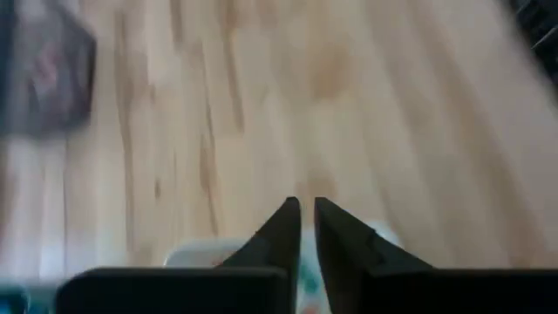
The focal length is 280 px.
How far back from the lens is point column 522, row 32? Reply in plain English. Roughly 0.295 meters from the viewpoint.
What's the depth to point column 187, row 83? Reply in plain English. Depth: 0.389 meters.
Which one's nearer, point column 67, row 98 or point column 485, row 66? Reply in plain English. Going with point column 485, row 66.
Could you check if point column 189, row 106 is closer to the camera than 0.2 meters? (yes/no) No.
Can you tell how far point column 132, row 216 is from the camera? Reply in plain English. Close to 0.354 meters.
